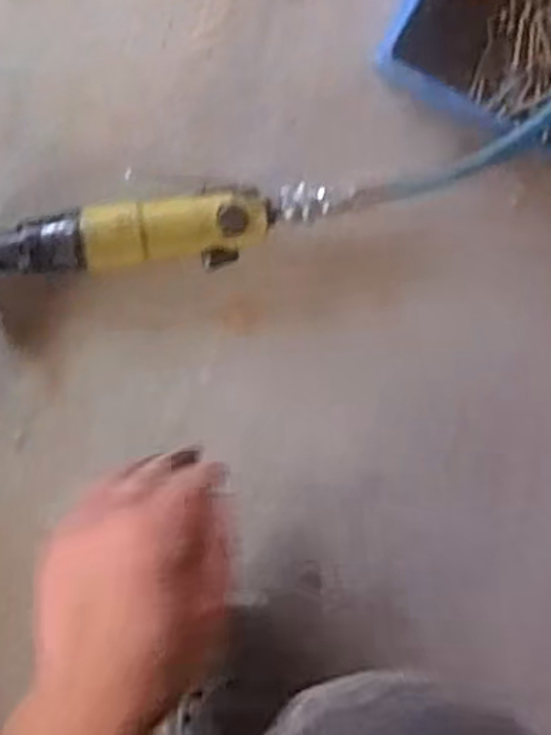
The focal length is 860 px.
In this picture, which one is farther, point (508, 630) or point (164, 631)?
point (508, 630)

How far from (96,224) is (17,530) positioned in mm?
213

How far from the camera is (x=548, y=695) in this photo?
63.8 centimetres

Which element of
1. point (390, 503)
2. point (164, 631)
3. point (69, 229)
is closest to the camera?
point (164, 631)

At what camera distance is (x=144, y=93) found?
54.1cm

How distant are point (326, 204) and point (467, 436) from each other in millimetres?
191

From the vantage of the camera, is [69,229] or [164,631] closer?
[164,631]

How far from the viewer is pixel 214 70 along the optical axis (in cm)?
54.2

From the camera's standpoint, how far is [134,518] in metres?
0.439

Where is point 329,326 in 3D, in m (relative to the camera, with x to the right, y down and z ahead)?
(0.033, -0.031, 0.590)

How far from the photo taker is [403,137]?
571mm

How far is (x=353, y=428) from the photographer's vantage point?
60.5cm

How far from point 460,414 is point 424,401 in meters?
0.026

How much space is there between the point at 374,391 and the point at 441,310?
70 mm

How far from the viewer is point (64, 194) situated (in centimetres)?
54.0

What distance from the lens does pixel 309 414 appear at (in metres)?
0.597

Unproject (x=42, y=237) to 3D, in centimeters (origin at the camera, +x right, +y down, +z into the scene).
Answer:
(-14.3, -8.0, 51.1)

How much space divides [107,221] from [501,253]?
0.867 ft

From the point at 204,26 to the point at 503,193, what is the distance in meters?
0.224

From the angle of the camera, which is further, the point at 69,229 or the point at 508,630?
the point at 508,630

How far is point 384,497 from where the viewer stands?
2.015ft

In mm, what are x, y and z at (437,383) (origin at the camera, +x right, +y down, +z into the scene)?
(104, 5, 616)

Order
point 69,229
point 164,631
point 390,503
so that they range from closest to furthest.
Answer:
point 164,631
point 69,229
point 390,503
